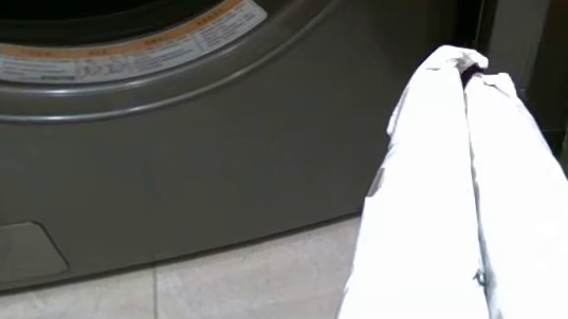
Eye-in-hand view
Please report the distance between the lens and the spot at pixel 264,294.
858 millimeters
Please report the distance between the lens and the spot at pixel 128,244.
831 millimeters
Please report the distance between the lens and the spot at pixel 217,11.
638 millimeters
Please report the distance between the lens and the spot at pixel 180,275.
882 millimeters
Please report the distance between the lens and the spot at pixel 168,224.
818 millimeters
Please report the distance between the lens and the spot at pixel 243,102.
688 millimeters
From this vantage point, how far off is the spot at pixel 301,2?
630 millimeters
